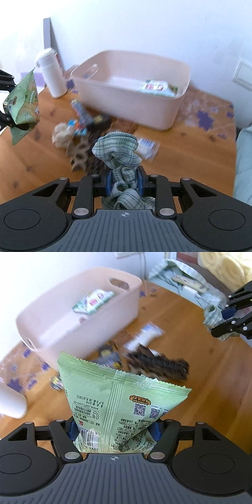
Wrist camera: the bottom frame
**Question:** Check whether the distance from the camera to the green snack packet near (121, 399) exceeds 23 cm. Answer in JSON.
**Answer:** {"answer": false}

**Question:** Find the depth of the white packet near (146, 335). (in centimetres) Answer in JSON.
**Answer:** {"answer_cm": 34.6}

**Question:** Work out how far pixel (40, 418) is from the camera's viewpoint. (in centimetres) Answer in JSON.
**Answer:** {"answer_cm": 27.8}

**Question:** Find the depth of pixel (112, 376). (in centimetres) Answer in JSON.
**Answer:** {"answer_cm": 9.0}

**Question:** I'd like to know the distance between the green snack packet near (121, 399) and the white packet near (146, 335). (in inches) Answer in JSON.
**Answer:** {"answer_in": 11.2}

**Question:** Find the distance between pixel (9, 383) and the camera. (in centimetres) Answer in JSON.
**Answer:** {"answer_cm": 33.3}

